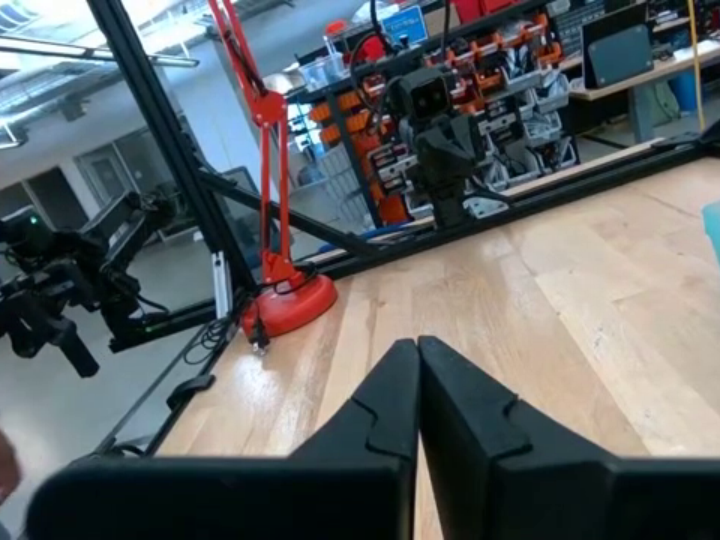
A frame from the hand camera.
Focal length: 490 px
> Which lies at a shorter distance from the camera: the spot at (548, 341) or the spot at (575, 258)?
the spot at (548, 341)
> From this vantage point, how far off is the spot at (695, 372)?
roughly 32.2 cm
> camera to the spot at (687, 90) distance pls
roughly 348.2 cm
